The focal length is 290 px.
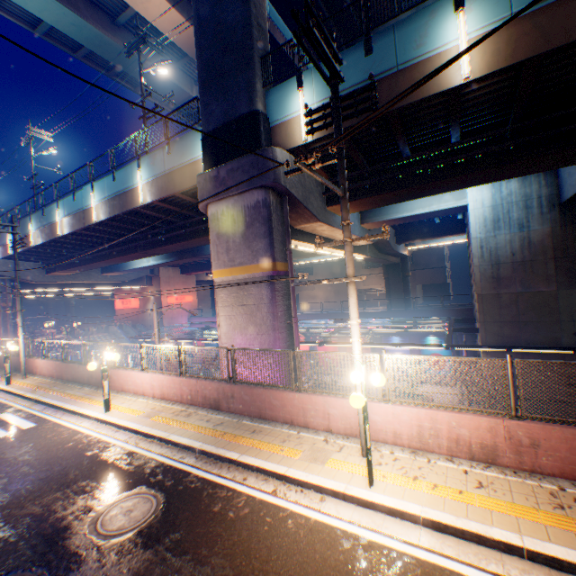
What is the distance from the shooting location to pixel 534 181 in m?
14.0

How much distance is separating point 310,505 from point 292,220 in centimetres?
1053

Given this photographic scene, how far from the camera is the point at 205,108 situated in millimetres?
12141

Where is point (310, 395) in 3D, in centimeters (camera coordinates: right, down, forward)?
(65, 304, 813)

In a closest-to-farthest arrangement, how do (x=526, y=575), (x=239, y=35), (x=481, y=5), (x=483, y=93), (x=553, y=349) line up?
(x=526, y=575)
(x=481, y=5)
(x=483, y=93)
(x=239, y=35)
(x=553, y=349)

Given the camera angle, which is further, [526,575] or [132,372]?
[132,372]

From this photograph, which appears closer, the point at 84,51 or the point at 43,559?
the point at 43,559

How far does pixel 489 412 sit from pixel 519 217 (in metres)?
12.7

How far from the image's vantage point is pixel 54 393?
13.8 meters

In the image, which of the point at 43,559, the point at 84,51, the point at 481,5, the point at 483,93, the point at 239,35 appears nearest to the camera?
the point at 43,559

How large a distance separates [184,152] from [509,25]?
41.1 feet

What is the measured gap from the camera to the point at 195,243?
2016 centimetres

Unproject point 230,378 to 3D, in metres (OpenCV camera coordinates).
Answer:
(-1.92, 3.04, 9.70)

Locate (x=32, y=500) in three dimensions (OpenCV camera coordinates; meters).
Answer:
(-5.69, 4.74, 6.42)

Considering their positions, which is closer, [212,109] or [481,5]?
[481,5]

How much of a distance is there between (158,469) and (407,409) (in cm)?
631

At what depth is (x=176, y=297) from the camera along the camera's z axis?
4344 centimetres

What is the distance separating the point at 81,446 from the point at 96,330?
4456 cm

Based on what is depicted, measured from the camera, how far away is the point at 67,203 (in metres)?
20.2

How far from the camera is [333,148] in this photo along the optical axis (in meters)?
5.05

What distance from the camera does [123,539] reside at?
203 inches

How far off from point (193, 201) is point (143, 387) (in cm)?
958

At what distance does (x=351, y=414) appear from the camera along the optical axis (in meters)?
7.53
